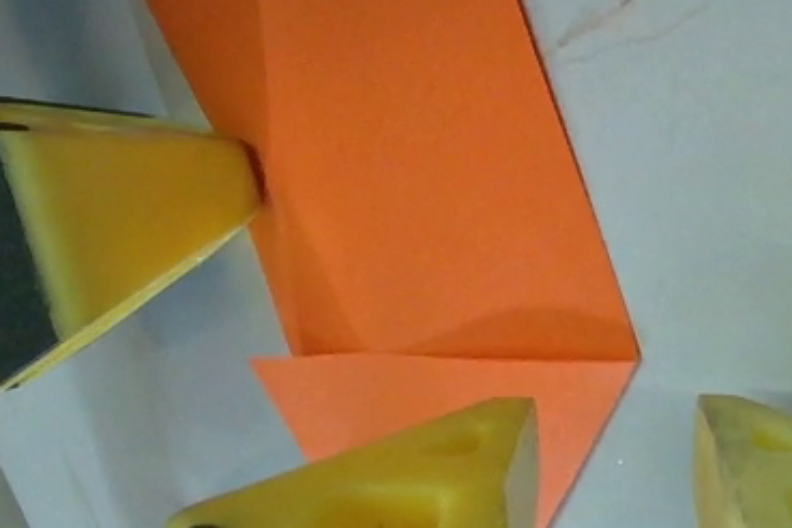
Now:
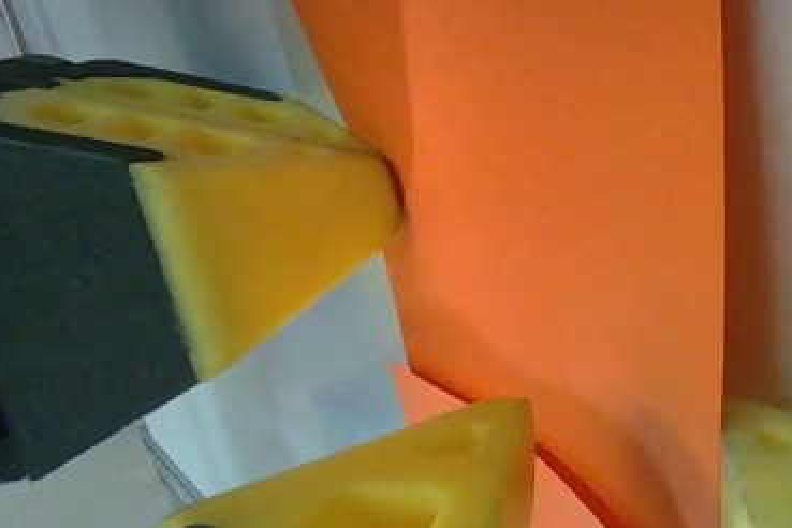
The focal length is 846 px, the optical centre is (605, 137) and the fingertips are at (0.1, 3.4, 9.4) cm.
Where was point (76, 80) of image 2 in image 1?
out of view
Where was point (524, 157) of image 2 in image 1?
[365, 127]
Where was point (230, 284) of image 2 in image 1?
[91, 242]
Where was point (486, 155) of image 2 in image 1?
[334, 132]
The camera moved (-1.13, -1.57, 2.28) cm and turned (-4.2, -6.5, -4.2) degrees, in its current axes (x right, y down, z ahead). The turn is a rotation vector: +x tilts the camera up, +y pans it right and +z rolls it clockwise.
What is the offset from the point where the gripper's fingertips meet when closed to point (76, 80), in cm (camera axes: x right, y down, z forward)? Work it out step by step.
Same point in image 1: out of view, so can't triangulate
Depth ≈ 15.3 cm
Right of the camera = (x − centre x) × depth ÷ focal length = (76 − 605) × 15.3 ÷ 846 = -9.6 cm
Down from the camera = (y − centre y) × depth ÷ focal length = (80 − 137) × 15.3 ÷ 846 = -1.0 cm
From the fingertips = (right, down, depth) − fingertips = (-9.6, -1.0, 15.3) − (0.1, 3.4, 9.4) = (-9.7, -4.4, 5.9) cm
Between the fingers? no
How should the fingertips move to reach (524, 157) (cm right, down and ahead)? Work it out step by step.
Same point in image 1: (365, 127)
Lens distortion: small
With the camera's turn undone = (365, 127) rotated by (4.2, 6.5, 4.2) degrees = (469, 52)
Parallax in y = 52 − 157 = -105 px
Pixels from centre = 52 − 137 = -85 px
Depth = (focal length × move down − pixels from centre × move ahead) ÷ parallax = (846 × (-1.57) − (-85) × 2.28) ÷ (-105) = (-1328.22 − (-193.8)) ÷ (-105) = -1134.42 ÷ (-105) = 10.8 cm
Right of the camera = (x − centre x) × depth ÷ focal length = (524 − 605) × 10.8 ÷ 846 = -1.0 cm
Down from the camera = (y − centre y) × depth ÷ focal length = (157 − 137) × 10.8 ÷ 846 = 0.3 cm
From the fingertips = (right, down, depth) − fingertips = (-1.0, 0.3, 10.8) − (0.1, 3.4, 9.4) = (-1.1, -3.1, 1.4) cm
Between the fingers? no
